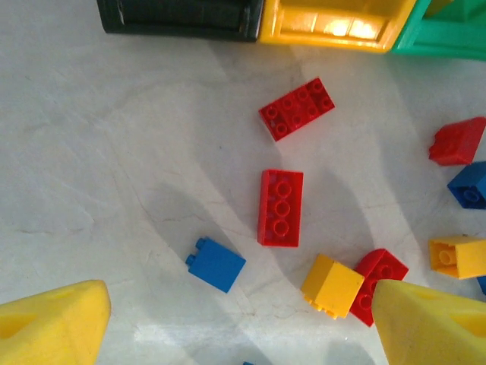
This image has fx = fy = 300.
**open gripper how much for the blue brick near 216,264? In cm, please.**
4.0

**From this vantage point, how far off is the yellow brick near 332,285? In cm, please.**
24.6

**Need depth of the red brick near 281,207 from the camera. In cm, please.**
25.3

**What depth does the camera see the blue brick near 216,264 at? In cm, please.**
24.6

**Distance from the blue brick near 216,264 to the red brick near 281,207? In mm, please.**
72

